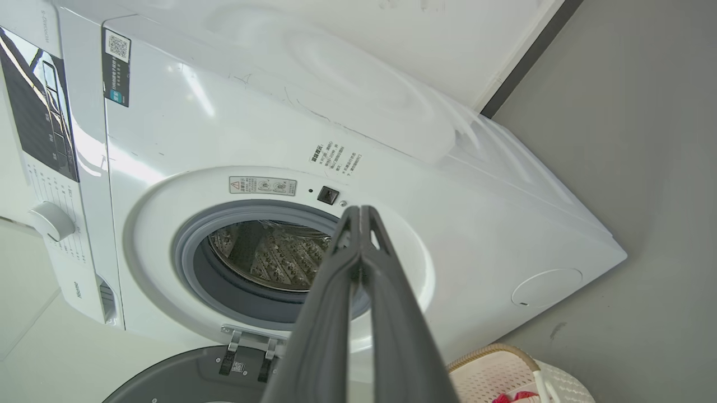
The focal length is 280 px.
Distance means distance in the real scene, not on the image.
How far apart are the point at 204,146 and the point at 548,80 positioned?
83.1cm

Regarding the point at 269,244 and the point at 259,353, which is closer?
the point at 259,353

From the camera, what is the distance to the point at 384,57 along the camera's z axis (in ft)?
2.584

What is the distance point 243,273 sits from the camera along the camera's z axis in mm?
596

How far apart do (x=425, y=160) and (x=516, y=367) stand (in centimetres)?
41.3

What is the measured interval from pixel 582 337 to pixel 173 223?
66.2 centimetres

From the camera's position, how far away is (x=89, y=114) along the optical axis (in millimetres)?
268

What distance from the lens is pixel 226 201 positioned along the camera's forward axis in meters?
0.356

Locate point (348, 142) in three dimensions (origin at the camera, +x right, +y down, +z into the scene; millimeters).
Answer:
(-8, -56, 283)

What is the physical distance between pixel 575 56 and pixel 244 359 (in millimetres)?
1013

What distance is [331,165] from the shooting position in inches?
11.80

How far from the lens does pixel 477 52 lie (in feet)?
2.537

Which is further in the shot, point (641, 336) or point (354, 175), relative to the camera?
point (641, 336)

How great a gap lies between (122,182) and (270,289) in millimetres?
386

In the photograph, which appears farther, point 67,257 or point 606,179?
point 606,179

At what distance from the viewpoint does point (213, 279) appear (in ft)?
1.676

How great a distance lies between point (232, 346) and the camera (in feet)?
1.784

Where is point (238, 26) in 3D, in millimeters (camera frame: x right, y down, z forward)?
(-159, -230, 369)

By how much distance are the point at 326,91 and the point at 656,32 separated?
0.657m

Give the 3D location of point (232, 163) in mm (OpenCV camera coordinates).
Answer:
(-133, -37, 298)

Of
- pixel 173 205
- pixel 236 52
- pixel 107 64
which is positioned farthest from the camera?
pixel 173 205

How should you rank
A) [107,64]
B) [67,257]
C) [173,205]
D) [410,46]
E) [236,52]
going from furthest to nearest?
[410,46] → [67,257] → [173,205] → [236,52] → [107,64]

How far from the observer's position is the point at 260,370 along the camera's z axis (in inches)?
21.26
